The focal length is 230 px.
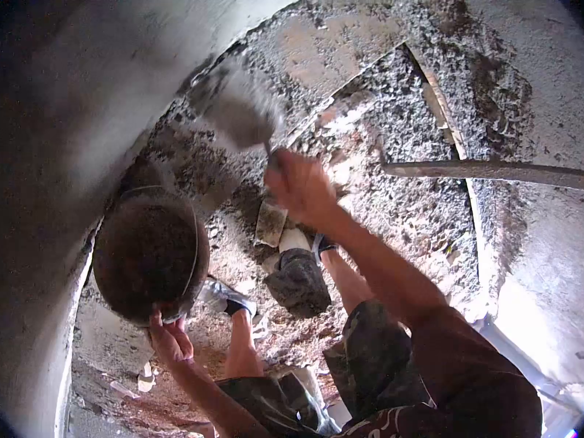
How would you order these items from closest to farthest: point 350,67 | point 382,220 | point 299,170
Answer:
1. point 299,170
2. point 350,67
3. point 382,220

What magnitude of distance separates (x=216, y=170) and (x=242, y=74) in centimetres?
22.1

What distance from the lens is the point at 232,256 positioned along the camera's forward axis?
0.70 m

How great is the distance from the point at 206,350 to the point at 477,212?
4.669 ft

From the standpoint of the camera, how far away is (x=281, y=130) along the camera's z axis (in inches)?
17.98

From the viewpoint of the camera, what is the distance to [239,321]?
0.63 m

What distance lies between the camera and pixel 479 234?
93.7 cm

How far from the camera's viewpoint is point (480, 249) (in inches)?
41.57

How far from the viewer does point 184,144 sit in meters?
0.43

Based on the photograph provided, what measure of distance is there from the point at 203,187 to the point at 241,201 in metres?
0.14

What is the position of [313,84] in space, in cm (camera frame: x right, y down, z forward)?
(4.5, -29.0, 42.2)

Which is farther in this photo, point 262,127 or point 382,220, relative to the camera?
point 382,220

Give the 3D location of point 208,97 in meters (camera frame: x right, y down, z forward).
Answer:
(-0.118, -0.171, 0.269)

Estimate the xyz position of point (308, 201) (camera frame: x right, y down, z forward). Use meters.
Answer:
(0.021, -0.022, 0.293)

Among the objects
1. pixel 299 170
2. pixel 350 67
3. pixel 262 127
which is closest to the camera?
pixel 299 170

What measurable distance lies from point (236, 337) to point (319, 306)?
0.840 feet

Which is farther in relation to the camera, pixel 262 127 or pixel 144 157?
pixel 144 157

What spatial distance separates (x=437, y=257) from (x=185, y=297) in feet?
3.73

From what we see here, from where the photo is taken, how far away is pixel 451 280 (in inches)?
45.93

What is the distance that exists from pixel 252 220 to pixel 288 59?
17.48 inches

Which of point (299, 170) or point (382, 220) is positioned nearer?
point (299, 170)

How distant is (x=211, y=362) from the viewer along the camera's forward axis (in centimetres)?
86.3

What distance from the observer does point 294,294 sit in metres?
0.47
